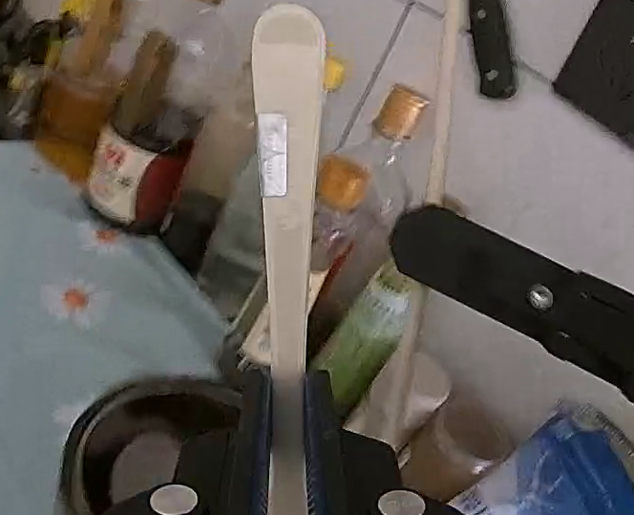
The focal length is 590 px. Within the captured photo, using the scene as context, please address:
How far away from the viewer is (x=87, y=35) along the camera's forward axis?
543mm

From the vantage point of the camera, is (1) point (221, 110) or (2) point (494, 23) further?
(1) point (221, 110)

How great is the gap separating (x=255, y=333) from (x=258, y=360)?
0.072ft

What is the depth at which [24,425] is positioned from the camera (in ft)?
1.147

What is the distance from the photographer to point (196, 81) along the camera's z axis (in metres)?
0.510

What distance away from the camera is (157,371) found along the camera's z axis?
447 mm

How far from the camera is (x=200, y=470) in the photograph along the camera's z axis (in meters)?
0.092

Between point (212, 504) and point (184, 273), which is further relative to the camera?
point (184, 273)

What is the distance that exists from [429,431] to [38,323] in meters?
0.310

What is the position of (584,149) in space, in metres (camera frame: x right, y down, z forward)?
(0.187, -0.074, 0.377)

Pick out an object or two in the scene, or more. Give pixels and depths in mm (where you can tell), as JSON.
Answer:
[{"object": "wooden chopstick", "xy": [444, 82]}, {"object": "dark utensil cup", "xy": [137, 455], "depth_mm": 228}, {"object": "cream plastic spoon", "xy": [286, 178], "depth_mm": 127}]

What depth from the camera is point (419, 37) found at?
44.2 cm

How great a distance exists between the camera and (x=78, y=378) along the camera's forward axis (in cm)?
40.4

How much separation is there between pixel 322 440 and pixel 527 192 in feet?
1.170

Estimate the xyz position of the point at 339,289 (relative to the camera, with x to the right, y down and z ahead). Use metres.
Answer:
(0.018, 0.026, 0.466)

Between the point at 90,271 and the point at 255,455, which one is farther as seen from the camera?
the point at 90,271

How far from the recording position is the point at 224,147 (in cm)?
50.6

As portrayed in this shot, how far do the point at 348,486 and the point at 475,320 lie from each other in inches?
15.05
